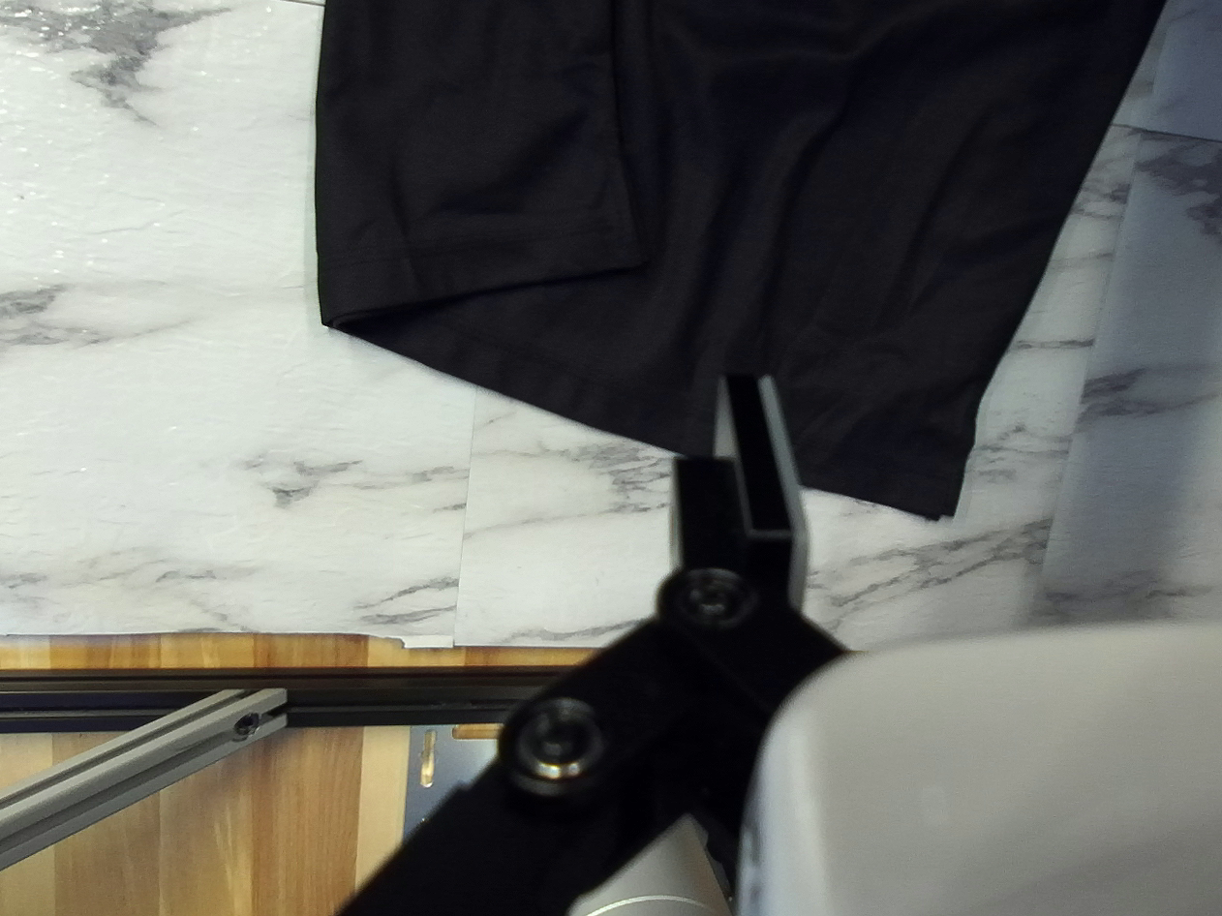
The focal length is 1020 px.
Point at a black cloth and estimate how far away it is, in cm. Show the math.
Pixel: (720, 93)
Opposite edges: (317, 193), (1074, 193)
Apparent span = 1074 - 317 = 757 px
Actual span ≈ 34.6 cm
Distance from the camera = focal length · actual span / apparent span = 1020 · 34.6 / 757 = 46.6 cm
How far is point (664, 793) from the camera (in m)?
0.10
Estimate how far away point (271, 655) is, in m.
0.47
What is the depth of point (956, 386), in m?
0.50
